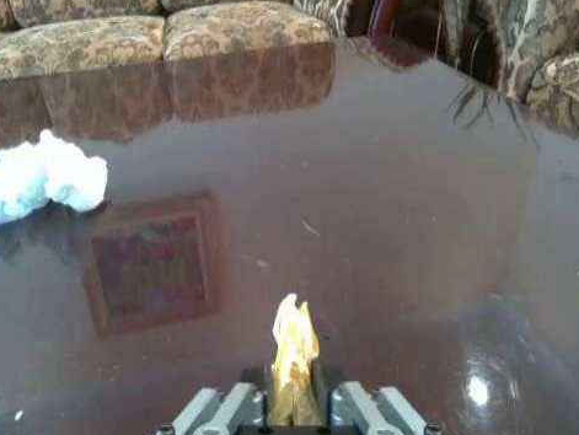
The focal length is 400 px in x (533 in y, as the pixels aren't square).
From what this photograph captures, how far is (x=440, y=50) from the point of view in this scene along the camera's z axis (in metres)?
1.31

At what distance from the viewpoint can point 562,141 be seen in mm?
471

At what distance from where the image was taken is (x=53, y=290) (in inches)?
11.22

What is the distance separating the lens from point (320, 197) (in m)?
0.38

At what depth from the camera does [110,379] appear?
0.747ft

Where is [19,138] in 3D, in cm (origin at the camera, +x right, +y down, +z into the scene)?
(-34.9, -7.7, 49.7)

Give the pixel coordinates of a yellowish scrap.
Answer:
[293,359]

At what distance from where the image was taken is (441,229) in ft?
1.12

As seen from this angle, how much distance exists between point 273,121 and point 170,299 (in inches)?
11.66

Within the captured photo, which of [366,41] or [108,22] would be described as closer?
[366,41]

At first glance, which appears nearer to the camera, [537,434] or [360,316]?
[537,434]

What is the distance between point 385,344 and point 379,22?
1145 mm

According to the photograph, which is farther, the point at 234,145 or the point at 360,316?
the point at 234,145

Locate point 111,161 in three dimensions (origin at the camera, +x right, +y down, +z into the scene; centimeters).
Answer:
(-20.2, -4.7, 44.3)

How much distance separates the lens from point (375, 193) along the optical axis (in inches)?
15.30

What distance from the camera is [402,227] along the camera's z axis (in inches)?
13.50

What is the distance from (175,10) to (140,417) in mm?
1597

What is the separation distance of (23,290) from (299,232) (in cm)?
21.7
